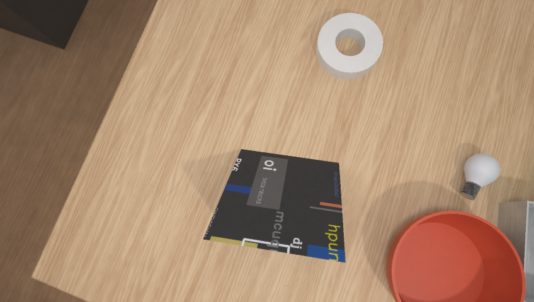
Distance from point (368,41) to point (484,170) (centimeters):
17.3
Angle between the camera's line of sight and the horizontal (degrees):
79
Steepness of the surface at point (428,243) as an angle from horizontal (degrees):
0
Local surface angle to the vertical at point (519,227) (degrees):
0
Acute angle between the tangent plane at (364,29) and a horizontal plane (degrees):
0
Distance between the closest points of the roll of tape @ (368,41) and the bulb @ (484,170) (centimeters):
13.5
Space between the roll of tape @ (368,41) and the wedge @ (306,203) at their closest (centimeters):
9.4
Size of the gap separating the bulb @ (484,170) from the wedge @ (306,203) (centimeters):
11.9
